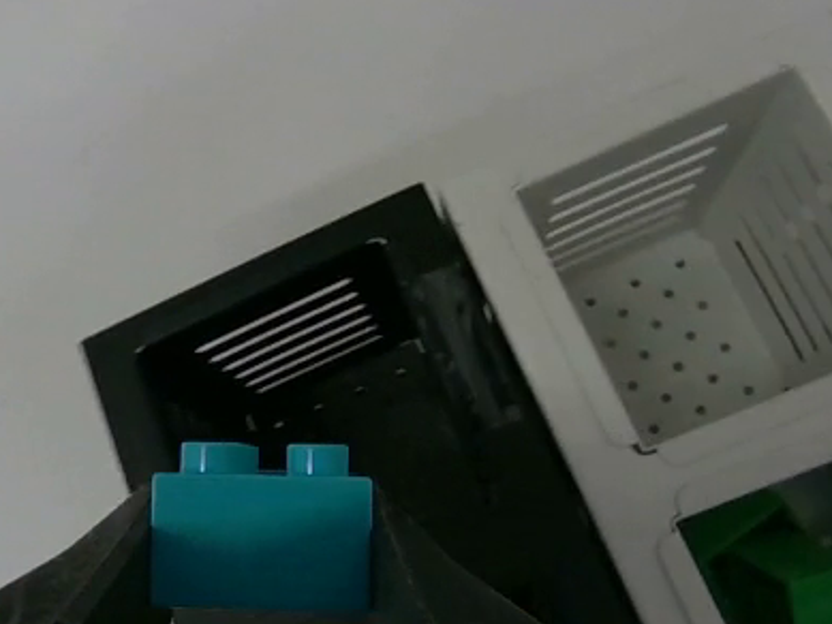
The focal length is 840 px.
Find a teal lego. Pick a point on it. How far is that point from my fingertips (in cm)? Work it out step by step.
Where the fingertips would meet: at (265, 505), depth ≈ 14.9 cm
Teal lego: at (244, 541), depth ≈ 12.1 cm
Forward = object depth − fingertip depth = 12.1 − 14.9 = -2.8 cm
Right of the fingertips ≈ -0.2 cm
Down from the fingertips ≈ 0.2 cm
Total distance = √(forward² + right² + down²) = √((-2.8)² + (-0.2)² + 0.2²) = 2.8 cm
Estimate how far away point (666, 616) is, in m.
0.190
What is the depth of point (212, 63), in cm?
39.9
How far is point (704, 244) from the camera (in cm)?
30.3
